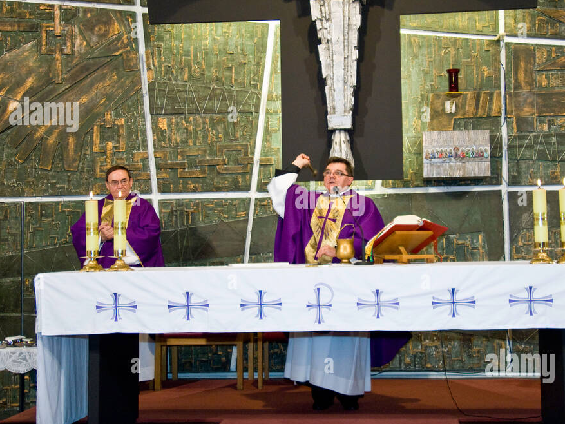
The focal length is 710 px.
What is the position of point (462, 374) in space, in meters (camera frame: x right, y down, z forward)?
(1.78, 1.60, 6.89)

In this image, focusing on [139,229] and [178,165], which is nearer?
[139,229]

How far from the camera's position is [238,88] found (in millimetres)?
7380

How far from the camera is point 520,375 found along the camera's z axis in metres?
6.80

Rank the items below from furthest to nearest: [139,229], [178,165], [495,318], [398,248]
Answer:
1. [178,165]
2. [139,229]
3. [398,248]
4. [495,318]

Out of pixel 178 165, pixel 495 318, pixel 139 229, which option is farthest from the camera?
pixel 178 165

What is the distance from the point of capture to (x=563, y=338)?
4161 millimetres

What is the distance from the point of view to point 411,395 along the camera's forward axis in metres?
5.95

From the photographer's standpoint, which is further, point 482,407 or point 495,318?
point 482,407

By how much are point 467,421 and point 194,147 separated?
399 cm

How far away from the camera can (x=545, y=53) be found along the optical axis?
694 centimetres

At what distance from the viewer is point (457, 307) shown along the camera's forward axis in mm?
4005

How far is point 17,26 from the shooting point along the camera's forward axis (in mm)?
7590

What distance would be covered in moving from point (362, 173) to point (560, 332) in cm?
279

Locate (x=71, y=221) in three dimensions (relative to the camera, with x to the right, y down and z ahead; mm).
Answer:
(-2138, 98, 7413)

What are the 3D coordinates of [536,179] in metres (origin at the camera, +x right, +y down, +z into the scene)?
(2.54, -0.33, 7.00)

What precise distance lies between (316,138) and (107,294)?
9.81 ft

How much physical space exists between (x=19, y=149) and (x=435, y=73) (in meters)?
4.31

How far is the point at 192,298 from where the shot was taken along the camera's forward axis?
4.19 m

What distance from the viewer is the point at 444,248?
6.96 m

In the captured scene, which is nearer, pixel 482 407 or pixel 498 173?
pixel 482 407

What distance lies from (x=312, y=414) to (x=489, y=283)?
182 cm

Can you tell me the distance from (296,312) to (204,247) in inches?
133
